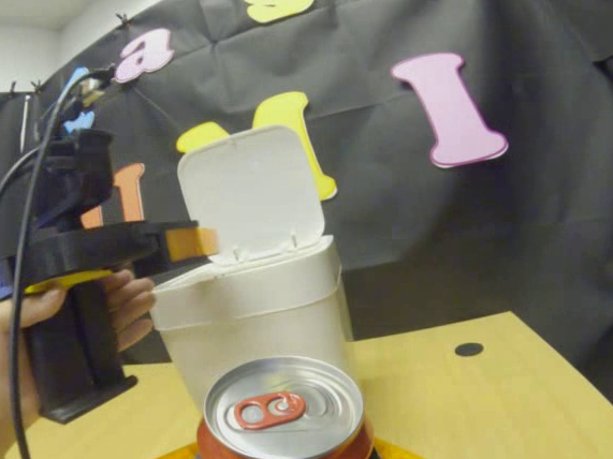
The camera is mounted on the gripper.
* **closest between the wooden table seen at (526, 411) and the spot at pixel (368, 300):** The wooden table seen at (526, 411).
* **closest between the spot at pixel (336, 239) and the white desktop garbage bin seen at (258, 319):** The white desktop garbage bin seen at (258, 319).
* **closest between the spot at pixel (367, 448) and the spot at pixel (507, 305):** The spot at pixel (367, 448).
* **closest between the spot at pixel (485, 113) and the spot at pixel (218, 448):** The spot at pixel (218, 448).
